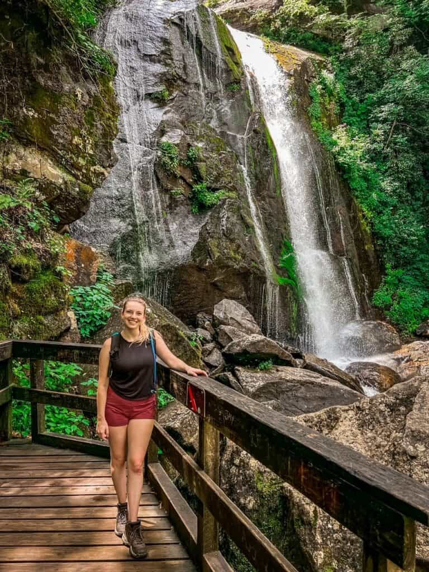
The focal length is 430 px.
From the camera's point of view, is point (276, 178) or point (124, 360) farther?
point (276, 178)

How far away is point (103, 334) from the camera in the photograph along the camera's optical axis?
756 centimetres

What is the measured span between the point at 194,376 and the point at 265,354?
23.3ft

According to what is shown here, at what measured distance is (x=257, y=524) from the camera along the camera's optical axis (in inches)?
126

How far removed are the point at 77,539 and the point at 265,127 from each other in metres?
15.7

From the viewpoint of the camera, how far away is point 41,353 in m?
4.22

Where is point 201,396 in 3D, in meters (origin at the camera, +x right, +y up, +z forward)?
(-0.07, -0.62, 2.43)

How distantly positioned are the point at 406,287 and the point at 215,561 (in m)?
17.8

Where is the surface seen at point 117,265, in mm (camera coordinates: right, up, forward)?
(-2479, 533, 11055)

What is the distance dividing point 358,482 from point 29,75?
900 centimetres

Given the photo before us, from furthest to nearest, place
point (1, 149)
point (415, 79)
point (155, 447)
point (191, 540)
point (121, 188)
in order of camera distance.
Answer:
point (415, 79) → point (121, 188) → point (1, 149) → point (155, 447) → point (191, 540)

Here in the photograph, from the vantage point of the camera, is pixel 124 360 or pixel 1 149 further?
pixel 1 149

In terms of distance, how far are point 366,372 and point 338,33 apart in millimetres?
18675

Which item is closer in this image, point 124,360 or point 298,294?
point 124,360

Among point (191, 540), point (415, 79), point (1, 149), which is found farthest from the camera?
point (415, 79)

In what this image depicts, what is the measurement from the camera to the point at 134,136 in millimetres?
12523

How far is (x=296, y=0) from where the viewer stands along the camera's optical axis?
22.3m

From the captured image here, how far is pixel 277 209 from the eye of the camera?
15.6 m

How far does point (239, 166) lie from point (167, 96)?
315 centimetres

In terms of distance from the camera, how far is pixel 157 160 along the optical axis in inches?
480

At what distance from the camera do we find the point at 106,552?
8.35 ft

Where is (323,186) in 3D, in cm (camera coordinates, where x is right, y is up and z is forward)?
(442, 404, 1759)

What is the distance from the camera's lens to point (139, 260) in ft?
37.0
